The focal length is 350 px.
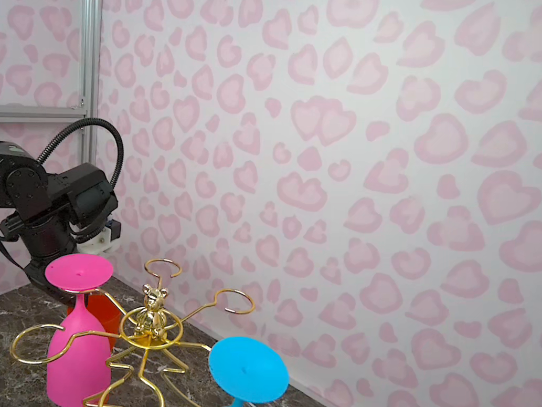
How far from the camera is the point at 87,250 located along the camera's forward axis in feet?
1.56

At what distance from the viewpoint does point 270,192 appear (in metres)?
0.75

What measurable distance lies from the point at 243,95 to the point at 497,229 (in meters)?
0.49

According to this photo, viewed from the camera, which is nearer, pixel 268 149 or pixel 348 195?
pixel 348 195

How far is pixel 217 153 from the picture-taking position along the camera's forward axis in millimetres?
784

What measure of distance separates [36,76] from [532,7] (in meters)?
0.91

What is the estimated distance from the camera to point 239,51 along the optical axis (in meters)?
0.73

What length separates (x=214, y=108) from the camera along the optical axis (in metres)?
0.77

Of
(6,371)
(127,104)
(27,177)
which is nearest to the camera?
(27,177)

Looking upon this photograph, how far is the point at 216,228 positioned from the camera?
0.81 m

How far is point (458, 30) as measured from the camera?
1.955ft

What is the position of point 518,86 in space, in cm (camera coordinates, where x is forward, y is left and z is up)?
(57.8, -33.9, 15.0)

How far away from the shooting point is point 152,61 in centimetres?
81.7

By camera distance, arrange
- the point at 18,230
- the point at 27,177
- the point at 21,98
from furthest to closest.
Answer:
the point at 21,98 → the point at 18,230 → the point at 27,177

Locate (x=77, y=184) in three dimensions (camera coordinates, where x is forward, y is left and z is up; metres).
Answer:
(0.419, 0.249, 0.023)

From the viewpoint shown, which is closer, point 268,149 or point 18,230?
point 18,230

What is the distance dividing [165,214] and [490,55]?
67.8 centimetres

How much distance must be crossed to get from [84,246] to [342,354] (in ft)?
1.76

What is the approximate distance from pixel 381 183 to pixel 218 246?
0.37 meters

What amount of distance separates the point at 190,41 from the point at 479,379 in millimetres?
810

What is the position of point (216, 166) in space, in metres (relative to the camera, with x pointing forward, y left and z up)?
(0.789, 0.128, 0.076)

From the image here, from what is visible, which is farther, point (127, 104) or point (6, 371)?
point (127, 104)

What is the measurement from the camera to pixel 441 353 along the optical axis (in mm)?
660
